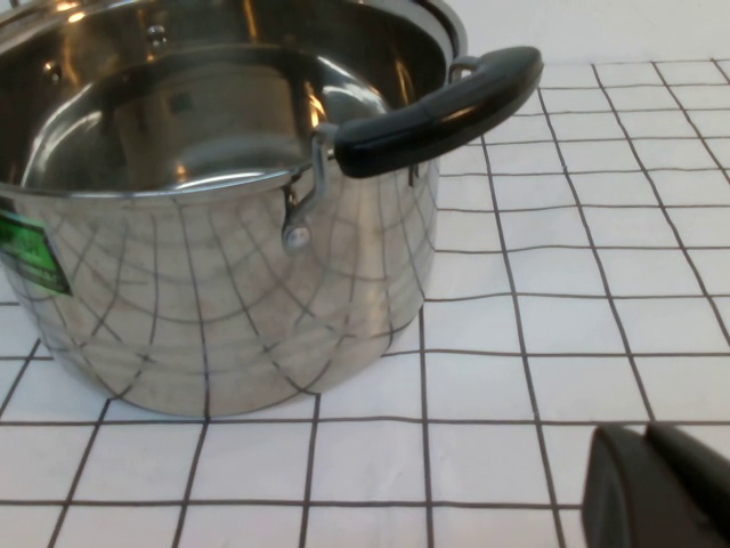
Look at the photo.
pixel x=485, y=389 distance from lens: 13 inches
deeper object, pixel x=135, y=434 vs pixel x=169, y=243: pixel x=135, y=434
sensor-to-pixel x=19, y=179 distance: 14 inches
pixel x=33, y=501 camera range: 11 inches
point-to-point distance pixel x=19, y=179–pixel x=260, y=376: 7 inches
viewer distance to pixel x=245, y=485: 12 inches
